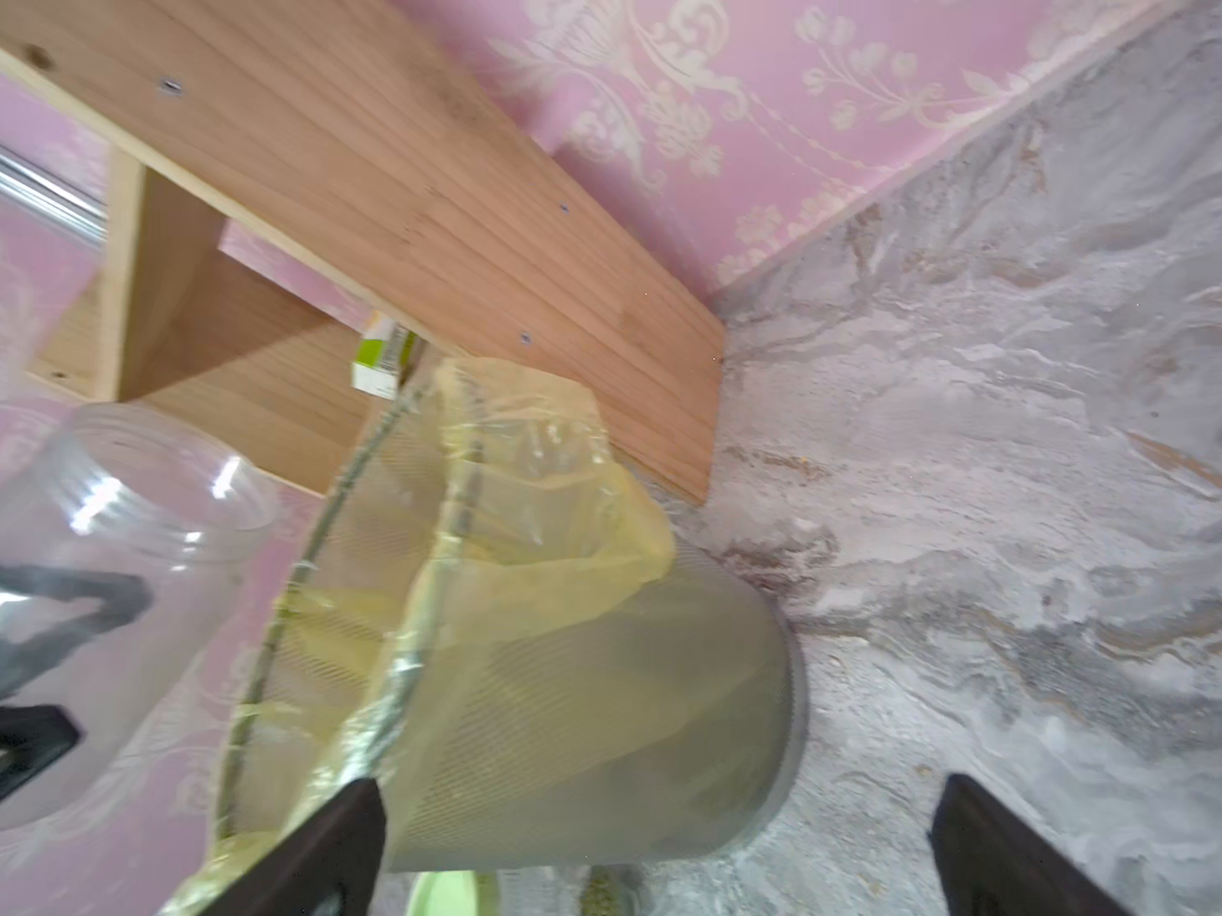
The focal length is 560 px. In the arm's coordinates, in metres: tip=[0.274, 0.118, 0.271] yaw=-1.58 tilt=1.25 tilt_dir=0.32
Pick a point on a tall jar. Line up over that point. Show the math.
Tall jar: pixel (72, 597)
Spot straight below the gripper: (1078, 902)
Offset right in the image: about -0.156 m
Offset up in the image: about 0.059 m
Image right, in the arm's axes = (cos(yaw), sin(yaw)) = (cos(-1.58), sin(-1.58)) = (-0.009, -1.000)
Image up, in the arm's axes = (-sin(yaw), cos(yaw)) = (1.000, -0.009)
Move = offset right * image right + offset up * image up = -0.156 * (-0.009, -1.000) + 0.059 * (1.000, -0.009) = (0.060, 0.155) m
Goal = tip + move = (0.274, 0.118) + (0.060, 0.155) = (0.334, 0.273) m
Distance to move = sqrt(0.060^2 + 0.155^2) = 0.166 m
Lined up to begin with (within 0.02 m)? 0.166 >= 0.02, so no
